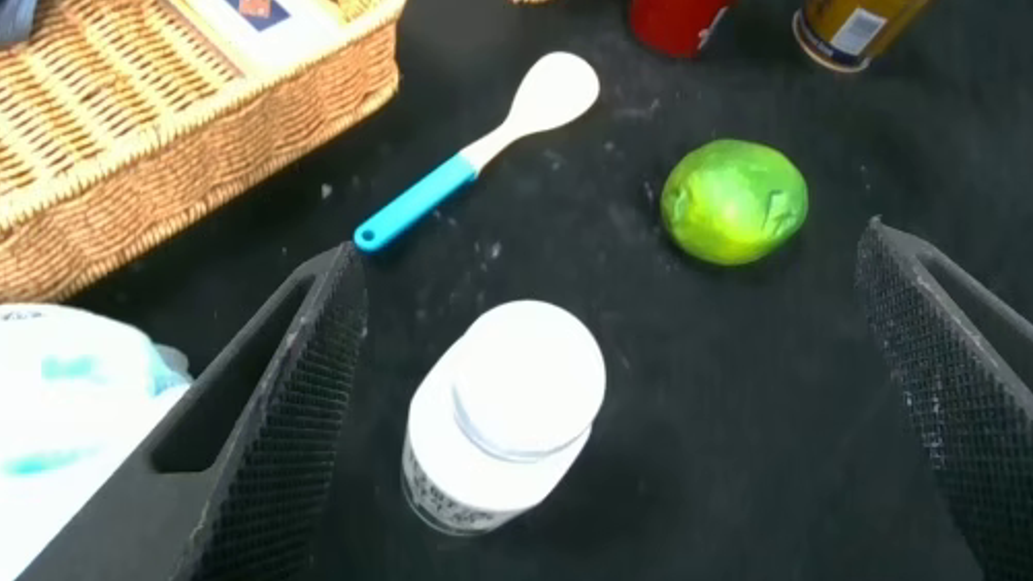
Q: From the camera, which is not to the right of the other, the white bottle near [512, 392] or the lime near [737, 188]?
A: the white bottle
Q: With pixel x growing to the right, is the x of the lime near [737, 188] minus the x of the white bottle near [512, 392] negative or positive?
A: positive
